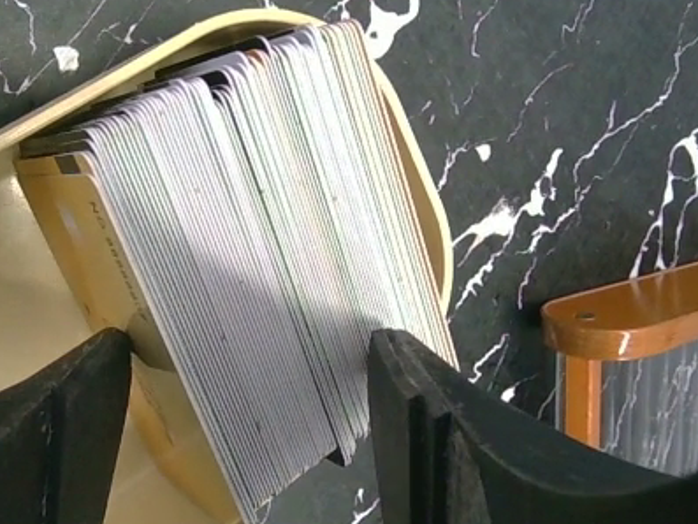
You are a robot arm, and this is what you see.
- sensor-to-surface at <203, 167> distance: 4.9 inches
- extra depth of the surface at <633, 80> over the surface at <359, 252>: 5.0 inches
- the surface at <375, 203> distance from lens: 5.7 inches
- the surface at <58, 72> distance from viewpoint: 6.4 inches
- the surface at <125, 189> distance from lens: 4.6 inches
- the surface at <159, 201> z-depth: 4.7 inches
